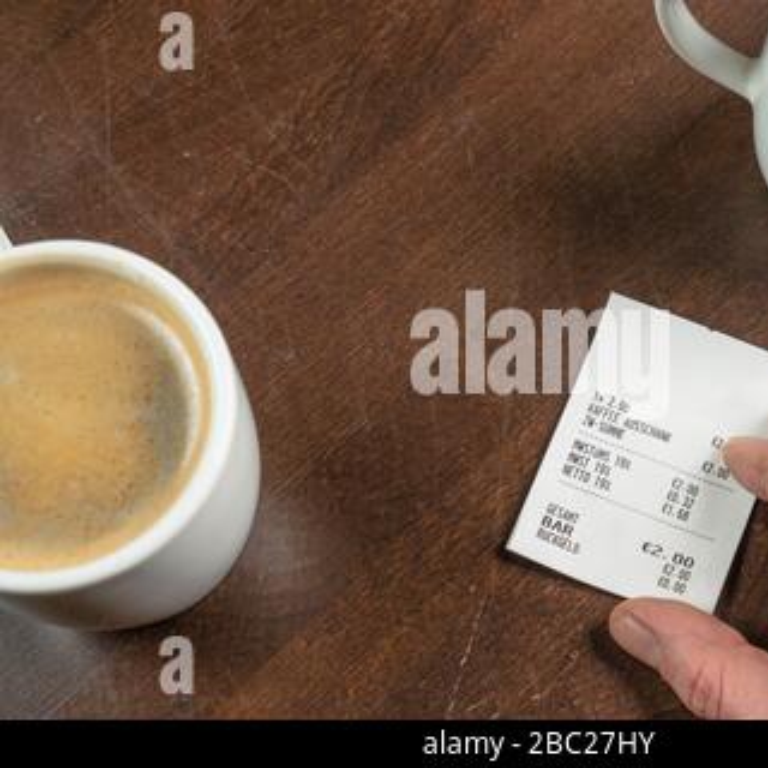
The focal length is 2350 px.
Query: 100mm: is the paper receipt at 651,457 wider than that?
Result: no
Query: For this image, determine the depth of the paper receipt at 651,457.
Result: It's 67.6cm away.
